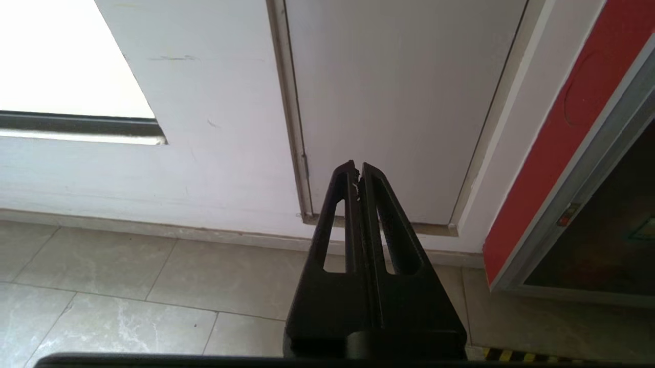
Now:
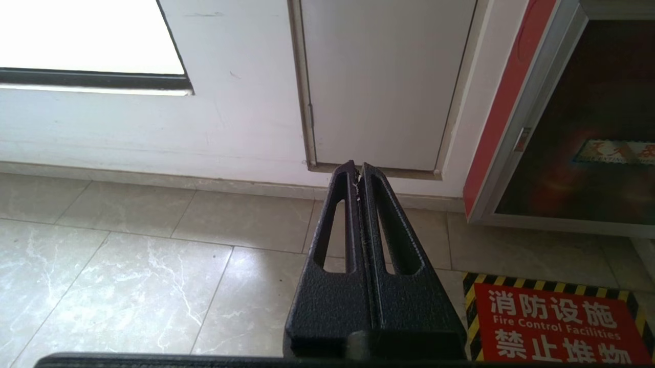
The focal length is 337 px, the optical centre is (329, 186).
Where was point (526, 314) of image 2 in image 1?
out of view
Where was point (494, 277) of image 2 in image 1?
[522, 354]
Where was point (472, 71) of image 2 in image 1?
[502, 125]
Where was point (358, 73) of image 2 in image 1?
[362, 122]
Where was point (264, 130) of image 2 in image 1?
[251, 182]
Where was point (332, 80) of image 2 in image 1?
[330, 129]
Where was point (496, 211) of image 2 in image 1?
[526, 283]
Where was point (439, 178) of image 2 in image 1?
[454, 233]
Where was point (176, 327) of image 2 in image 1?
out of view
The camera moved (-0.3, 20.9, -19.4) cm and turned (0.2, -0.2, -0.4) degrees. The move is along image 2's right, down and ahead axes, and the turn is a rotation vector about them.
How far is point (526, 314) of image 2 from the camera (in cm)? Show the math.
Match in image 1: out of view, so can't triangulate
Estimated depth ≈ 117.7 cm
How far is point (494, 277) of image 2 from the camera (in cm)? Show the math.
Match in image 1: (522, 354)
Lens distortion: small
Corrected for the turn = (522, 354) rotated by (-0.2, 0.2, 0.4) degrees = (523, 357)
Parallax in y = 357 - 277 = 80 px
Pixels from centre = 357 - 186 = 171 px
Depth = (focal length × move down - pixels from centre × move ahead) / parallax = (337 × 20.9 - 171 × (-19.4)) / 80 = (7043.3 - (-3317.4)) / 80 = 10360.7 / 80 = 129.5 cm
